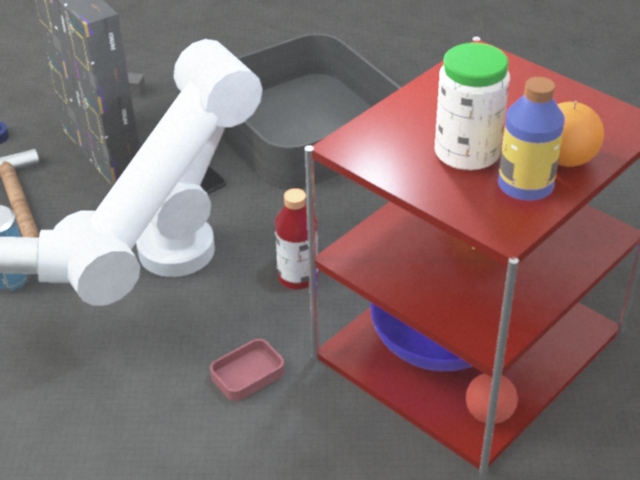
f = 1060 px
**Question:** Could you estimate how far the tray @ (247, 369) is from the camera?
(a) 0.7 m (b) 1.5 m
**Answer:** b

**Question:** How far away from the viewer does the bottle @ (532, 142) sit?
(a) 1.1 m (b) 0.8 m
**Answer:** a

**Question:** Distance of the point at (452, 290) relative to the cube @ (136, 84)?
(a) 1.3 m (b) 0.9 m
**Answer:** b

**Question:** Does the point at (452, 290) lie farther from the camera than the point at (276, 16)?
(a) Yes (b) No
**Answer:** b

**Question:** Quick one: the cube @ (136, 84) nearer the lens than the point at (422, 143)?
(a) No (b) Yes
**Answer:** a

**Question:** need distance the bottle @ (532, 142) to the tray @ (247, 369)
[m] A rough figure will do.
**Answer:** 0.6 m

